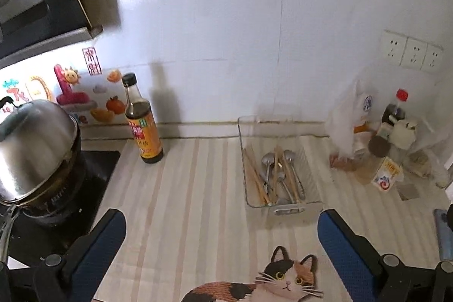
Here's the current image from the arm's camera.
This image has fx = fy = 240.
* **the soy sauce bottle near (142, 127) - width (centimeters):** 6.2
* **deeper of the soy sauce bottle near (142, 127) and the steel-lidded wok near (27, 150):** soy sauce bottle
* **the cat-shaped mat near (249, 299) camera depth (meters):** 0.345
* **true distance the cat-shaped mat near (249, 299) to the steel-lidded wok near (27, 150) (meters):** 0.510
